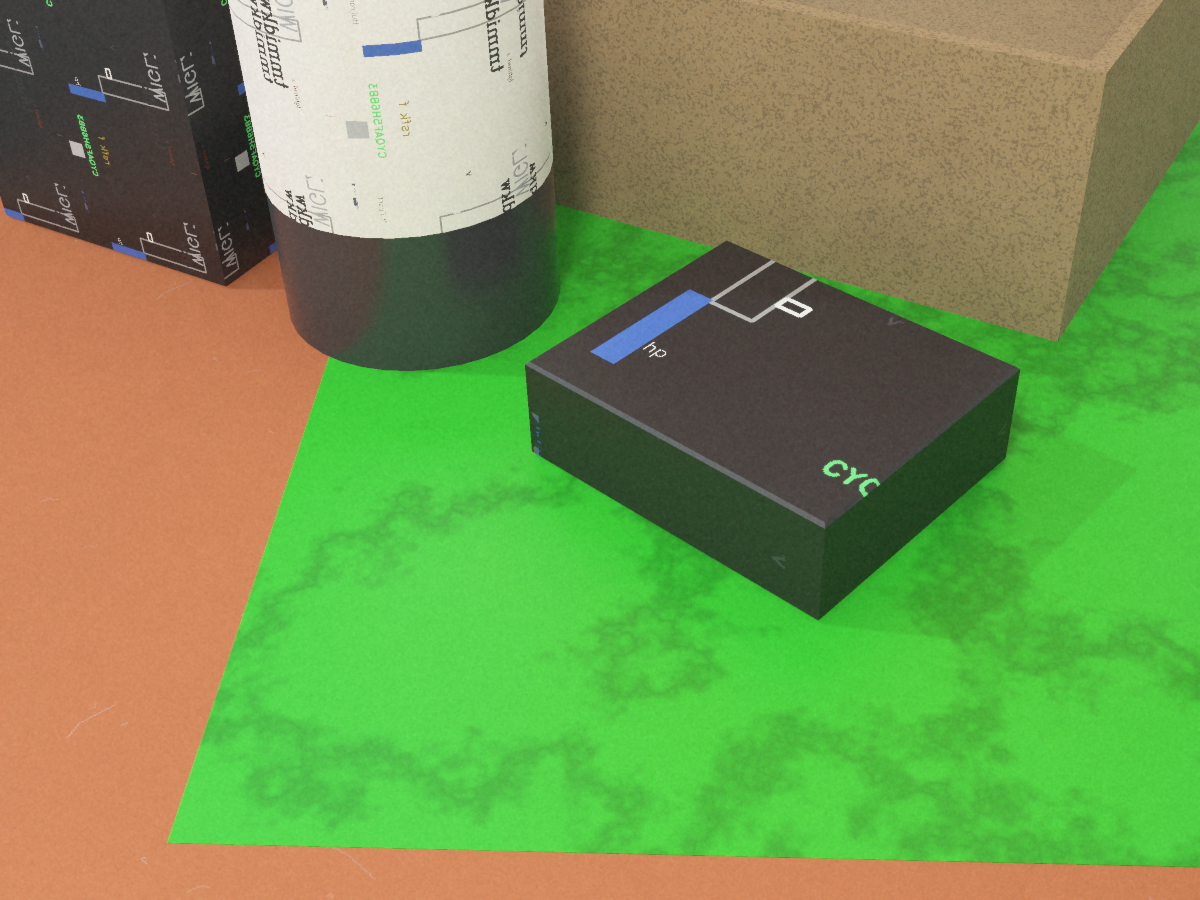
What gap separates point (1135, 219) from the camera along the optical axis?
0.445 meters

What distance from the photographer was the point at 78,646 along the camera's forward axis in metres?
0.326

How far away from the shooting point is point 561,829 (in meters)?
0.284

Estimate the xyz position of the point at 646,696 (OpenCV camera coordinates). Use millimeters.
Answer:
(9, 50, 309)

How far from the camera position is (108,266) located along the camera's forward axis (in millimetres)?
447

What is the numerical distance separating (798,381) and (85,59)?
213 millimetres

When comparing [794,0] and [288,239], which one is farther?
[794,0]

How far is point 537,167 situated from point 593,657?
13.5 cm

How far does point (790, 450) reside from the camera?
0.325 meters

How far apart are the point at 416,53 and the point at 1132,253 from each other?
0.697ft

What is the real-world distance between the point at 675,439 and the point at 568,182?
0.152 m

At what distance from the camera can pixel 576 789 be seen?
0.291m

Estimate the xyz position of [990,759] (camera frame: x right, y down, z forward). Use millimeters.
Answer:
(75, 59, 293)

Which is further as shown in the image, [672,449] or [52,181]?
[52,181]

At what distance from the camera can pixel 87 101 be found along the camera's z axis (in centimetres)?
42.0

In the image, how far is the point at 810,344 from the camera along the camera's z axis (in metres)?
0.355

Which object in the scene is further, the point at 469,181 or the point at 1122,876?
the point at 469,181
